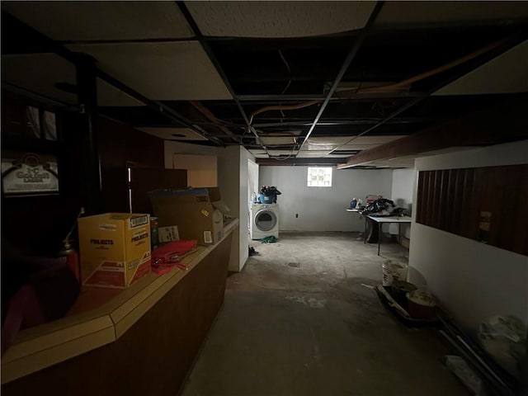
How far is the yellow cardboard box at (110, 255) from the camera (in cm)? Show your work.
Edge pixels: (114, 212), (114, 288)
Actual size ≈ 30.7 cm
Size in the image = 288 − 212 = 76 px
Focal length ≈ 230 px
Depth = focal length × actual size ÷ size in the image = 230 × 30.7 ÷ 76 = 92.9 cm
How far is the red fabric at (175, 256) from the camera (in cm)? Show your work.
Edge pixels: (151, 259), (197, 247)
Actual size ≈ 28.0 cm
Size in the image = √((197 − 151)² + (259 − 247)²) = 48 px
Depth = focal length × actual size ÷ size in the image = 230 × 28.0 ÷ 48 = 134.2 cm
